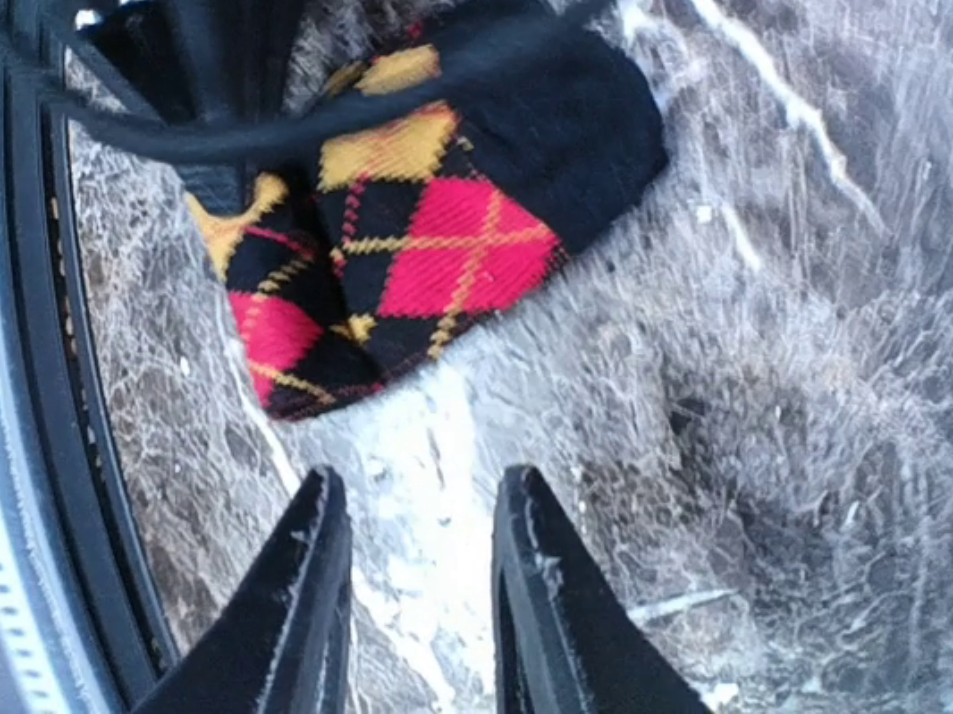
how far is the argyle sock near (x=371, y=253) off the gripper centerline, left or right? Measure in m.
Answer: Left by 0.014 metres
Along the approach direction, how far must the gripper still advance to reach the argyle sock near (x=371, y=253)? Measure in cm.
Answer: 7.7 centimetres
